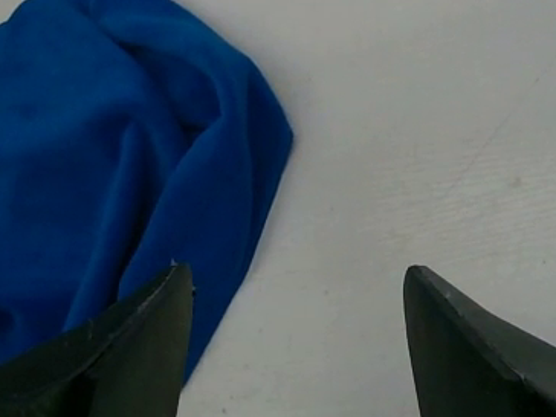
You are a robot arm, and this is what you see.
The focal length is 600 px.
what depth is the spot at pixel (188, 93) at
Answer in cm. 30.9
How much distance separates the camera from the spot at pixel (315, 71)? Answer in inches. 12.5
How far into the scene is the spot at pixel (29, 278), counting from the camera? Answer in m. 0.345
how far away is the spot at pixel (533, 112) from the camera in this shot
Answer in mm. 277
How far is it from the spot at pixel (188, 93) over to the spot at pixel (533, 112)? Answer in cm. 16.9
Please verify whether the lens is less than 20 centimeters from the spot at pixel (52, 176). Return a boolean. false
